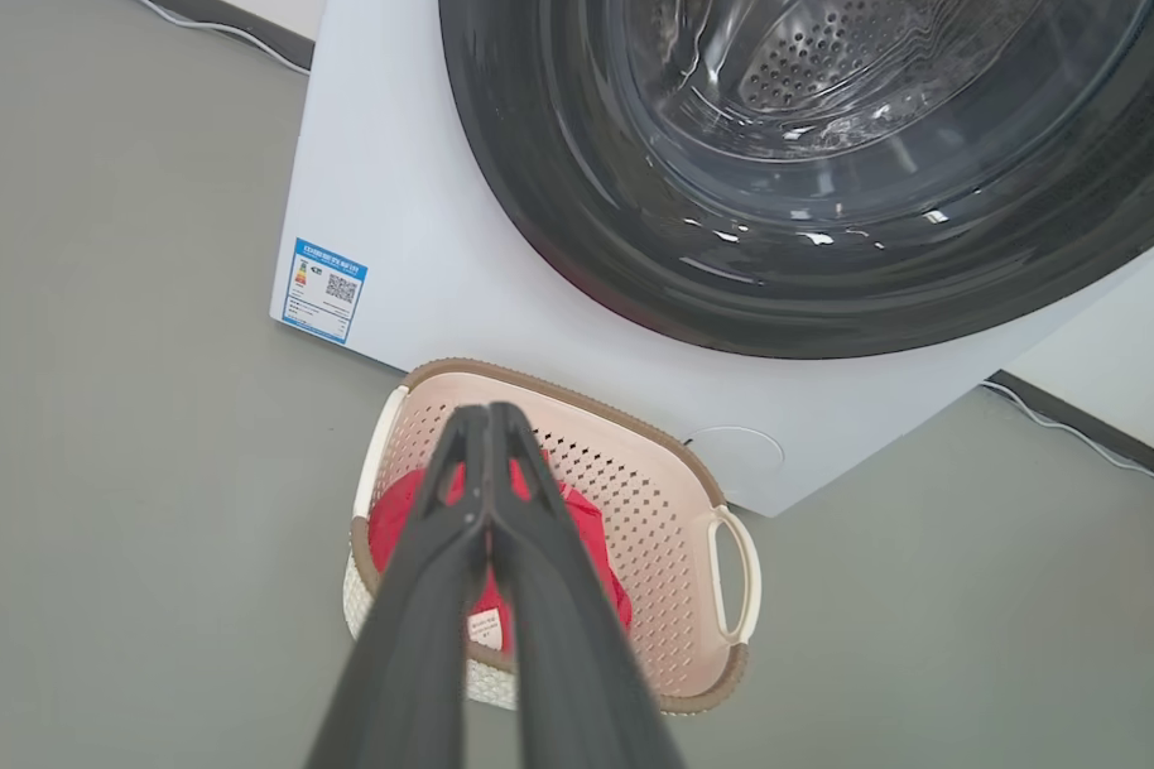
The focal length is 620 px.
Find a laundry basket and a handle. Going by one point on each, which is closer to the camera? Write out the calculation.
Laundry basket: at (619, 460), depth ≈ 59.0 cm
Handle: at (726, 520), depth ≈ 52.2 cm
Compare the depths: 52.2 < 59.0
Answer: handle
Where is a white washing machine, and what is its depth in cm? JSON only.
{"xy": [748, 148], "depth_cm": 46.3}
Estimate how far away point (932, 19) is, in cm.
38.7
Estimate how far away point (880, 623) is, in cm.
73.6
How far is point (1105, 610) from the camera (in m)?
0.930
